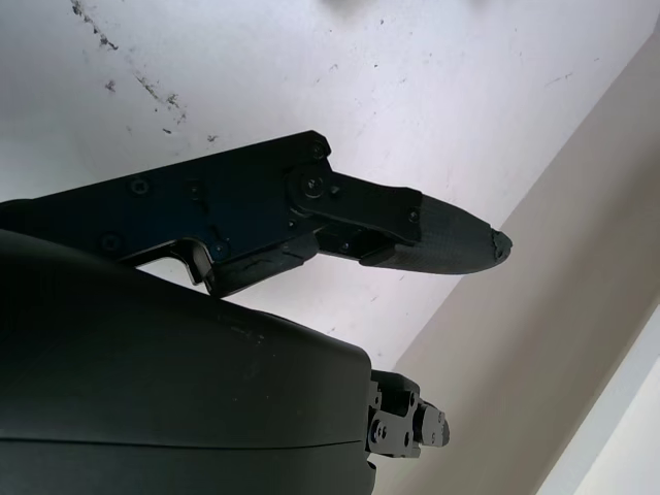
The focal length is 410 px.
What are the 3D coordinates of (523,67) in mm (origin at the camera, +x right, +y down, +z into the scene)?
(220, -215, 479)

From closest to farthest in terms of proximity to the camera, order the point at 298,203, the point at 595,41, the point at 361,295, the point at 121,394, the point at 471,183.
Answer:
the point at 121,394 < the point at 298,203 < the point at 361,295 < the point at 471,183 < the point at 595,41

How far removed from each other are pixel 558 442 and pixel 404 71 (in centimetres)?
55.6

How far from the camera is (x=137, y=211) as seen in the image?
7.4cm

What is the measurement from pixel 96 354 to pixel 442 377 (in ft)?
1.94

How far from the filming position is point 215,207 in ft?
0.26

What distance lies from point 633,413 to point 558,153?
1.405ft

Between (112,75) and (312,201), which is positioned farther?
(112,75)

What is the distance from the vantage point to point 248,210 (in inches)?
3.29

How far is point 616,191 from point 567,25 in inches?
14.21

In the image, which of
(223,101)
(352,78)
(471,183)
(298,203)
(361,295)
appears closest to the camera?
(298,203)

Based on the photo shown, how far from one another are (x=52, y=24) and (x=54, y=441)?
17.6 centimetres

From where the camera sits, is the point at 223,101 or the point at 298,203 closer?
the point at 298,203

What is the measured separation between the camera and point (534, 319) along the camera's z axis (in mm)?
638

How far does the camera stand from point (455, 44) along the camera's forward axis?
35.5 cm

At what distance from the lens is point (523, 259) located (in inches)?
25.64

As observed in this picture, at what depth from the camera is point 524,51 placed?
0.46 meters

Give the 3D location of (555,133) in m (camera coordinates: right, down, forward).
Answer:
(0.362, -0.192, 0.672)

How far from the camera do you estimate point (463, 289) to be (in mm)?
616

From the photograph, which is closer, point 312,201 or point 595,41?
point 312,201

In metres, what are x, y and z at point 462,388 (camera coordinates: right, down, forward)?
(0.181, 0.204, 0.589)

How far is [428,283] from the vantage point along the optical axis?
535 mm

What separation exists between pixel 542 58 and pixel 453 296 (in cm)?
33.9
